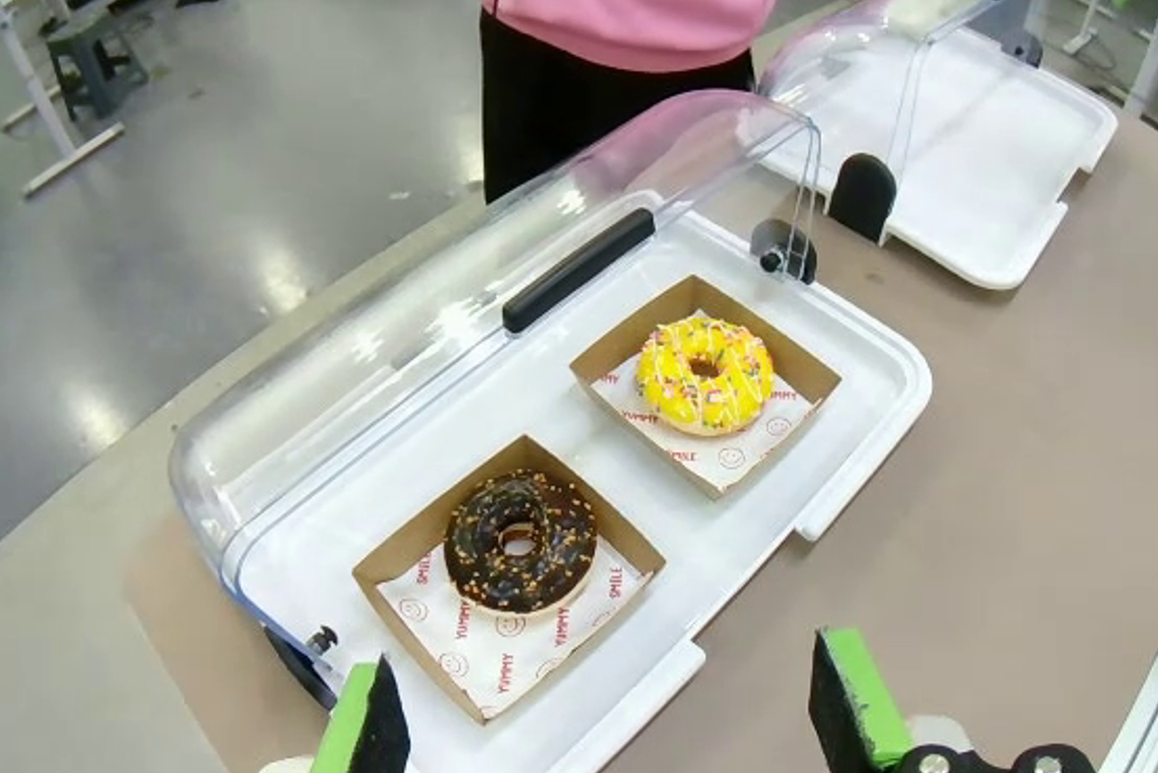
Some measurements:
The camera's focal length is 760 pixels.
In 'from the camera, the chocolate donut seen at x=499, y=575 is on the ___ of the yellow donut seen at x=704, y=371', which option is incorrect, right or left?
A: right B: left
A: right

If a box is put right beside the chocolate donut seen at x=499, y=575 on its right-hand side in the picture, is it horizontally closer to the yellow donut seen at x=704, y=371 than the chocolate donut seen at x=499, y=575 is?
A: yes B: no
A: yes

